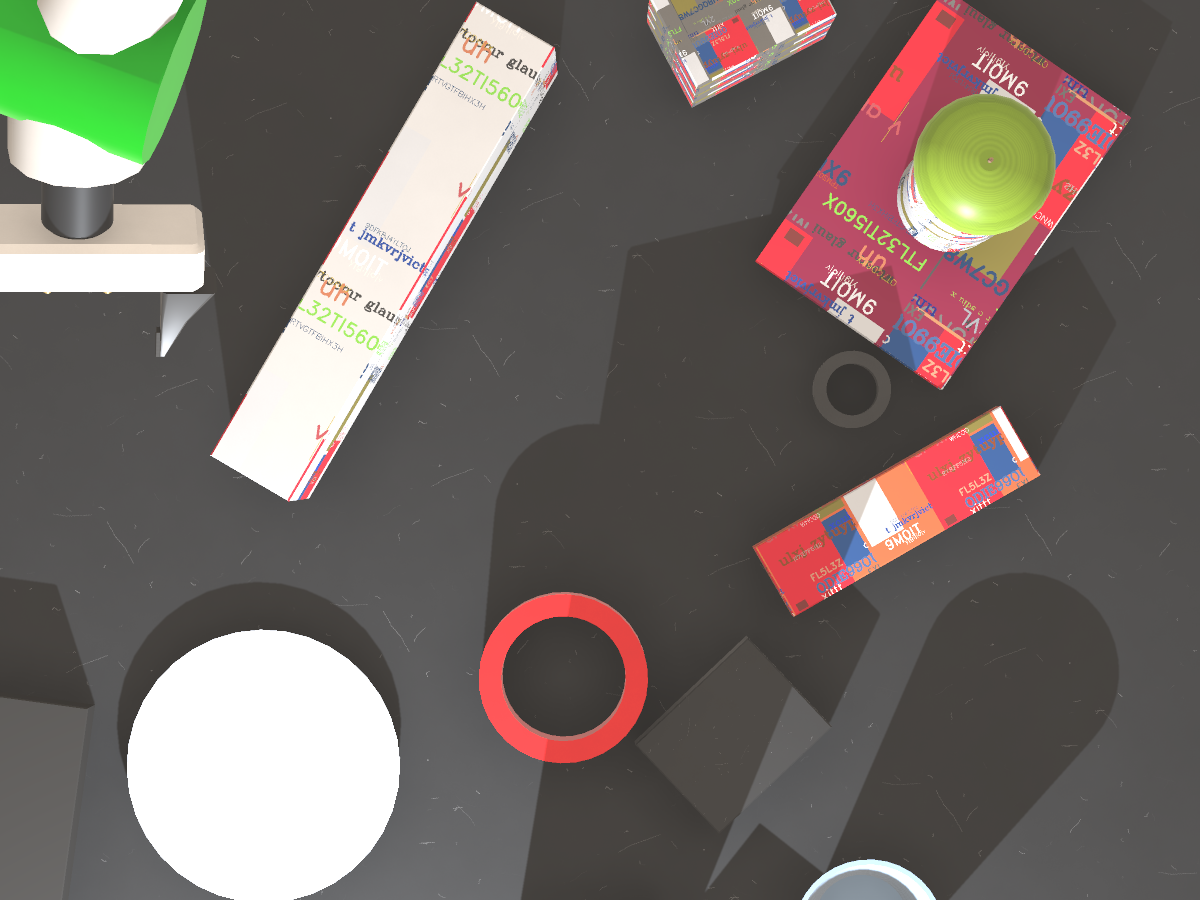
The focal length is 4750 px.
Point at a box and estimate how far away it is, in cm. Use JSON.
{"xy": [389, 255], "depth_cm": 274.6}
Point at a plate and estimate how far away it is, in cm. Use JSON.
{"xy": [263, 766], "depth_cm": 293.4}
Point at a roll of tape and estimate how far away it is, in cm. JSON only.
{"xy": [541, 740], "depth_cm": 289.0}
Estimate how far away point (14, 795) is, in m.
2.898
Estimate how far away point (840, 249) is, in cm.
291.8
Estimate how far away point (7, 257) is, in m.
2.681
